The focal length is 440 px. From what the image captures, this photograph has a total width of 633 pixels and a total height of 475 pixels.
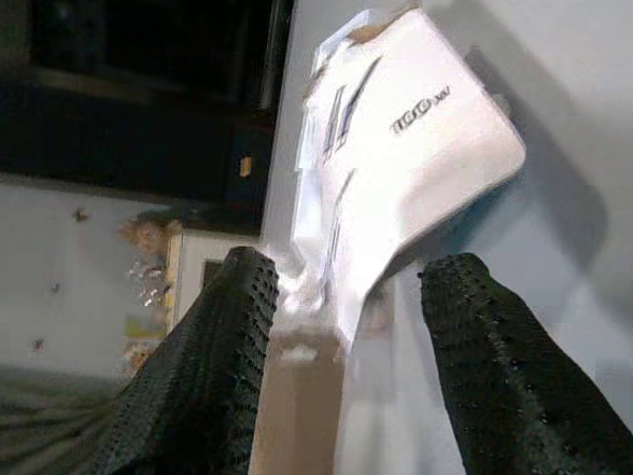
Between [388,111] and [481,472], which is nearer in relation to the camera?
[481,472]

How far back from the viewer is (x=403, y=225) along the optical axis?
4.56 inches

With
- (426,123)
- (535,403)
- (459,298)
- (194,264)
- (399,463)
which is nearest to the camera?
(535,403)

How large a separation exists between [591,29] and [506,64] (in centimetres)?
3.3

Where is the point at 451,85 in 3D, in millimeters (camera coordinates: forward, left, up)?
(125, -39, 44)

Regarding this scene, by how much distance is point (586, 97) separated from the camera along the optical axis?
10.5cm

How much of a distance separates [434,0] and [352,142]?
9.1 cm

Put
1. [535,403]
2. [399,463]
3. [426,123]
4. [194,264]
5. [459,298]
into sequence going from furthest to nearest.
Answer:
[194,264], [399,463], [426,123], [459,298], [535,403]

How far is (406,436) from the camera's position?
17.0cm

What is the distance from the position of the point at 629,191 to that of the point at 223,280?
8.5 centimetres

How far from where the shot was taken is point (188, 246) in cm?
118.5

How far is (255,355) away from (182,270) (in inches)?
46.45

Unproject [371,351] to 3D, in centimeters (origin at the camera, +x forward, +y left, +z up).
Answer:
(21.3, -2.7, -5.5)

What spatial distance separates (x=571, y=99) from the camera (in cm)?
10.9

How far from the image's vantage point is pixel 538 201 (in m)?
0.114

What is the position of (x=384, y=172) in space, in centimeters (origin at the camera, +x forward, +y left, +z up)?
(13.3, -2.1, 2.0)

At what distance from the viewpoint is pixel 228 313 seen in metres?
0.073

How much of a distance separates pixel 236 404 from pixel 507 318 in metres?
0.047

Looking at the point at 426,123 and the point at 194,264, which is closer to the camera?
the point at 426,123

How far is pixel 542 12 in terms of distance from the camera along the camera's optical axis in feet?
0.404

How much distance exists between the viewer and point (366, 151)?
146 mm

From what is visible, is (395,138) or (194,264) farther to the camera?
(194,264)

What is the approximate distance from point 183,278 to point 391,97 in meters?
1.140
